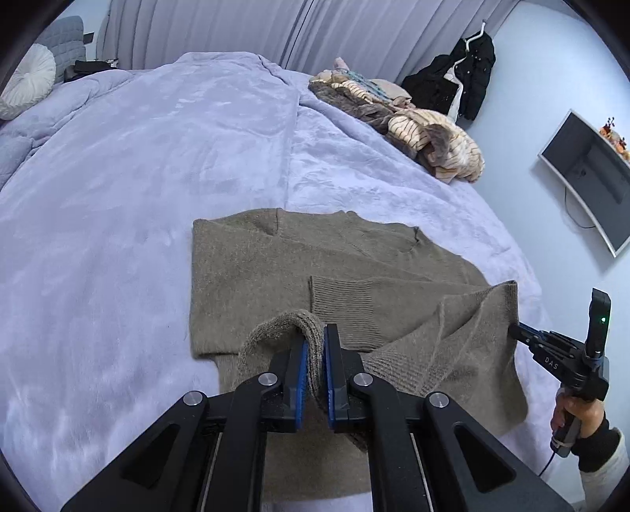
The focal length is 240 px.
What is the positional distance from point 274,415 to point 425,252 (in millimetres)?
362

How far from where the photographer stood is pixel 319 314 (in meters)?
0.235

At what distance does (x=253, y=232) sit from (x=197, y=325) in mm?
122

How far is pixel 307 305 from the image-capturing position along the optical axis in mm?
238

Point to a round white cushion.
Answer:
(27, 82)

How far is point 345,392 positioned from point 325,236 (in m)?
0.247

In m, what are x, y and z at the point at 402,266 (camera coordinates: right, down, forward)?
(0.120, -0.003, 0.328)

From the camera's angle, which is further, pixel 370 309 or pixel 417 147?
pixel 417 147

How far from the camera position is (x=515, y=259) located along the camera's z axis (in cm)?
48.3

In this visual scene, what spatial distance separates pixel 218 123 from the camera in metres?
0.382

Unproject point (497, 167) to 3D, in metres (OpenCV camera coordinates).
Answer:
(1.208, -0.672, 1.188)

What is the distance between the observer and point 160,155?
277 millimetres

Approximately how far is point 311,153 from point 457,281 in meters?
0.366

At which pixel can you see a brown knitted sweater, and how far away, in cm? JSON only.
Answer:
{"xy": [275, 267], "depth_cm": 25.1}

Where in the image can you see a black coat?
(460, 74)

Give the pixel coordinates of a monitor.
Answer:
(590, 177)

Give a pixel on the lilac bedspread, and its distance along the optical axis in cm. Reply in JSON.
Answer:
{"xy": [137, 157], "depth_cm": 25.6}

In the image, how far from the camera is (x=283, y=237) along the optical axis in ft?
0.915

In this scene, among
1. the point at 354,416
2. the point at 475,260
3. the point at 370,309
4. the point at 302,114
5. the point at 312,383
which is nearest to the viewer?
the point at 354,416

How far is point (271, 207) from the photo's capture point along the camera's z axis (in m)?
0.311

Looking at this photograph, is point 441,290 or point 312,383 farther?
point 441,290

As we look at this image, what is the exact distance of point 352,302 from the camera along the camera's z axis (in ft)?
0.850
